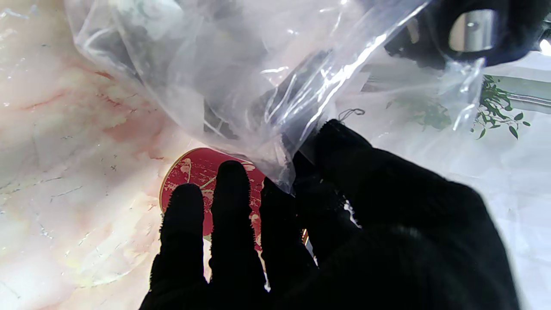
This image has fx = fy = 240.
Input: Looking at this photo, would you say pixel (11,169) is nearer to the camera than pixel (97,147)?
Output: yes
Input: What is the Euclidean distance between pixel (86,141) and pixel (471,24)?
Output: 25.8 centimeters
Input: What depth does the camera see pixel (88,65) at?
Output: 17.8 centimeters
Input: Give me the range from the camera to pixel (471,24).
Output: 9.1 centimeters
